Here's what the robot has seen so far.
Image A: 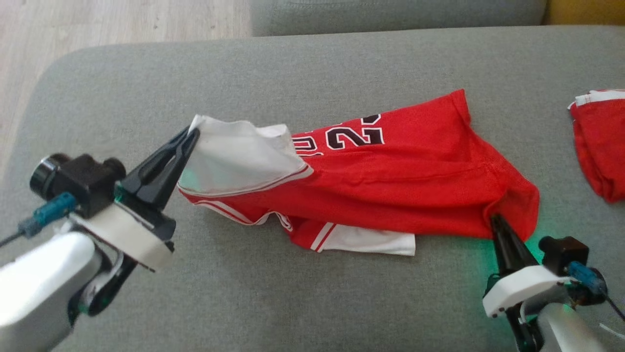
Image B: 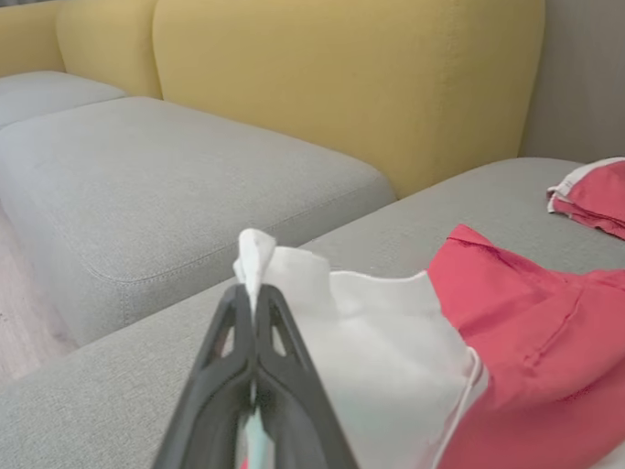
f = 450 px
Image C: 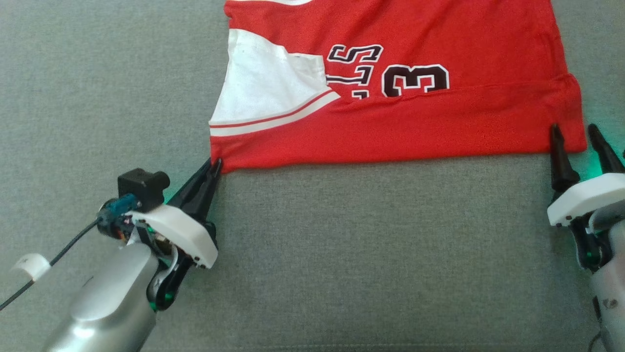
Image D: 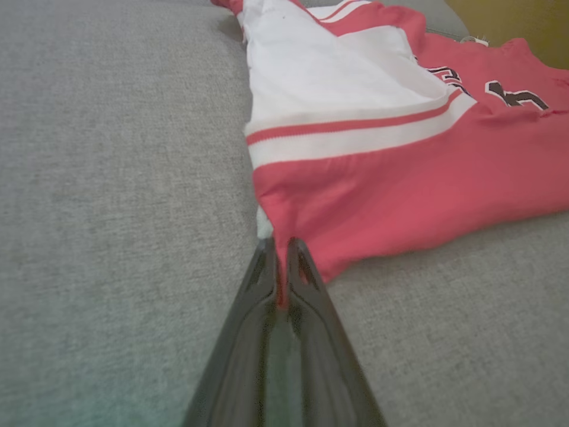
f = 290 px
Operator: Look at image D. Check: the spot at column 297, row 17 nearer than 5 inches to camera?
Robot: No.
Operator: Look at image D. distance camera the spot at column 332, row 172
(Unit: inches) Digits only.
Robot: 4.4
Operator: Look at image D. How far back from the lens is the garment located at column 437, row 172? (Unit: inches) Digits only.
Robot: 5.5
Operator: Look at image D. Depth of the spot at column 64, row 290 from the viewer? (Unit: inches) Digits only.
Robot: 3.2
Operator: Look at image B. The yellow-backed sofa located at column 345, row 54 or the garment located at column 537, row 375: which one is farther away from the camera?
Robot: yellow-backed sofa
